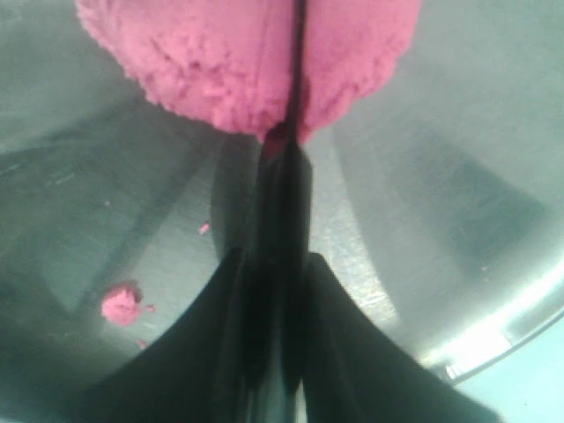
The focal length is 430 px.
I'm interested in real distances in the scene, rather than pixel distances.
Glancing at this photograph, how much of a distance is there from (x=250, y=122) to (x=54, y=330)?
3.04 inches

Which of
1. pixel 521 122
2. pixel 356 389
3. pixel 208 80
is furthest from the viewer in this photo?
pixel 521 122

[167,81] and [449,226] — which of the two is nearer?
[167,81]

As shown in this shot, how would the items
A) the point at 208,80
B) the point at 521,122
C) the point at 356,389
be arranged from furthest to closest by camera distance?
the point at 521,122
the point at 208,80
the point at 356,389

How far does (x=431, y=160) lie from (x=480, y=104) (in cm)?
2.0

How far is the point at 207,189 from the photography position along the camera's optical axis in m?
0.114

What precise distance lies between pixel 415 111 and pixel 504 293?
78 mm

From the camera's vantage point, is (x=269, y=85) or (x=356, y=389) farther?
(x=269, y=85)

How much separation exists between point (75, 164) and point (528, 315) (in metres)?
0.158

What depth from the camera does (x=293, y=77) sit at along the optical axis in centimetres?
9.3

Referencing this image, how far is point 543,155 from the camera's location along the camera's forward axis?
13.6 cm

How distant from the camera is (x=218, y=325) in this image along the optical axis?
0.077m

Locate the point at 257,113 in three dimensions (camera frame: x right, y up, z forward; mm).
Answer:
(-5, 17, 95)

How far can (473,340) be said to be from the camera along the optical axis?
0.157 meters

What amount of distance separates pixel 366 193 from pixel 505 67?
5.0 cm

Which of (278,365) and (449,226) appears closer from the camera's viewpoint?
(278,365)

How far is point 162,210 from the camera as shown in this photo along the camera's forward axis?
113 millimetres

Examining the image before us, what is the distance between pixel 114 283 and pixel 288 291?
4.9 cm

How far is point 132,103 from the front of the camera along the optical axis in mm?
101

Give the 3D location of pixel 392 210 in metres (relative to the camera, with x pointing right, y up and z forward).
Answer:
(0.033, -0.006, 0.130)

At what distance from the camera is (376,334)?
76 millimetres

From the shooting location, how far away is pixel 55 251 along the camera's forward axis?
110 millimetres

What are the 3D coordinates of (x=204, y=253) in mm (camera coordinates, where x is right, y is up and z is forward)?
(-21, -17, 120)
